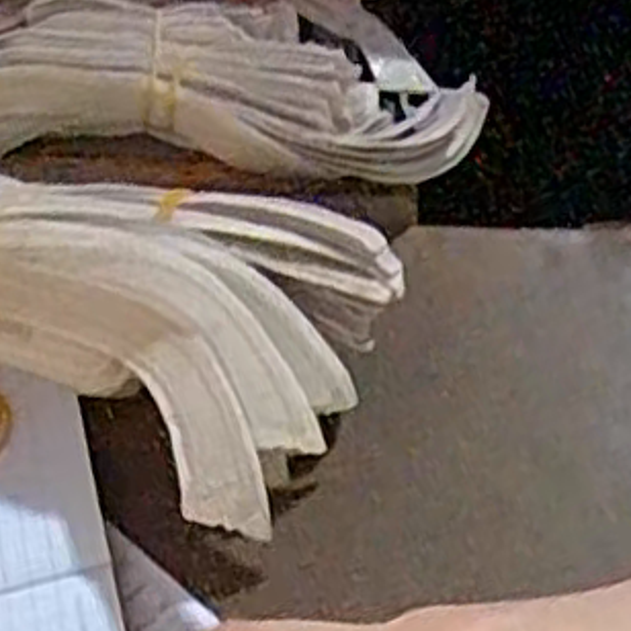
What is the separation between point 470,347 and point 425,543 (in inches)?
3.30

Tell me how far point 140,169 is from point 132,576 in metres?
0.184

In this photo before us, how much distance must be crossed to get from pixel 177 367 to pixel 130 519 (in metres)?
0.061

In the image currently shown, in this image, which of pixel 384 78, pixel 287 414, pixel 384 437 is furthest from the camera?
pixel 384 78

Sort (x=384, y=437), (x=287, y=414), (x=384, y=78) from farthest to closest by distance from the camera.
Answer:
(x=384, y=78), (x=384, y=437), (x=287, y=414)

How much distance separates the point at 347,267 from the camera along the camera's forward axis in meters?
0.421

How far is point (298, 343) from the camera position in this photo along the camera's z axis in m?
0.413

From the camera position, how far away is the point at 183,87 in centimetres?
48.3

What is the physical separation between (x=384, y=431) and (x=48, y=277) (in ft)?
0.445

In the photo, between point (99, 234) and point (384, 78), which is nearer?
point (99, 234)

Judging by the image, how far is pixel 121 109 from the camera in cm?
48.3

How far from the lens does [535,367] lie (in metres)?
0.467

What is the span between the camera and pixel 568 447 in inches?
17.56

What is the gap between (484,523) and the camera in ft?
1.413

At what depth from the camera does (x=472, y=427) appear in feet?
1.489

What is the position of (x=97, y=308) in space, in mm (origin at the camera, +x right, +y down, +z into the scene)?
(-73, -2, 401)

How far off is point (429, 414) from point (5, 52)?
8.78 inches

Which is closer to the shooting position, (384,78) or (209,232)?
(209,232)

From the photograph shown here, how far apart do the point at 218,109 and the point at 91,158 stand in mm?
65

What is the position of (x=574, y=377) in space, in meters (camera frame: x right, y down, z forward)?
(0.097, 0.023, 0.464)

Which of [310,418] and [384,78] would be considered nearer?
[310,418]

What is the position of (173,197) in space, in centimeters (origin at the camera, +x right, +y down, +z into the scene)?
(-5.2, -4.3, 43.4)

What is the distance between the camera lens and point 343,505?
0.431 metres
